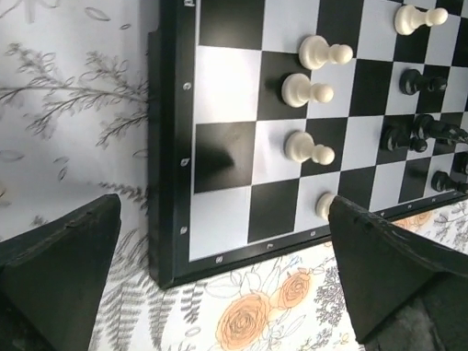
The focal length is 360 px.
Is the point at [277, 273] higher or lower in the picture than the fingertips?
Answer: Lower
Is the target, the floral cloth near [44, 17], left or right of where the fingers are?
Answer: Left
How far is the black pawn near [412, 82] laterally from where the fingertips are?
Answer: Right by 11.3 cm
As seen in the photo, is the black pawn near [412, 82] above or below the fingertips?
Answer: Above
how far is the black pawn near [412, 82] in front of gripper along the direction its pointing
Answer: Roughly 9.2 cm
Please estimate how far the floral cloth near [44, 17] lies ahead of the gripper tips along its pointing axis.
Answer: Roughly 3.9 cm
